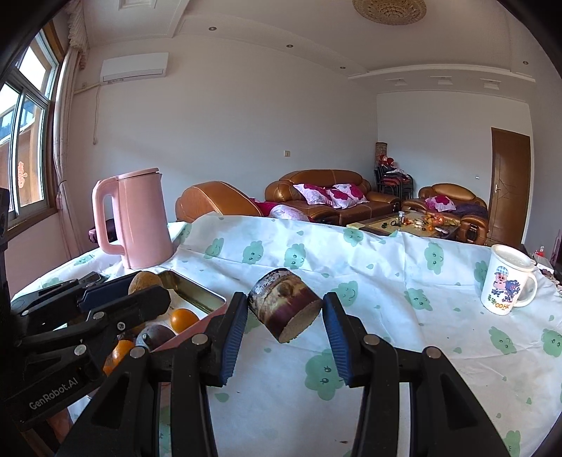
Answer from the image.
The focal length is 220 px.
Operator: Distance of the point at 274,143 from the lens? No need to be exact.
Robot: It's 275 cm away.
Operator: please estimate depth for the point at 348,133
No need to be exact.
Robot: Around 352 cm.
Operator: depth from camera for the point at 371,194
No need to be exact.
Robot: It's about 334 cm away.
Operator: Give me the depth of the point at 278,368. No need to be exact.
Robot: It's about 20 cm away.
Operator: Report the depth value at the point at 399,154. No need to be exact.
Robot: Roughly 380 cm.
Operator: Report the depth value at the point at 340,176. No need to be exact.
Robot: The camera is 327 cm from the point at 340,176.
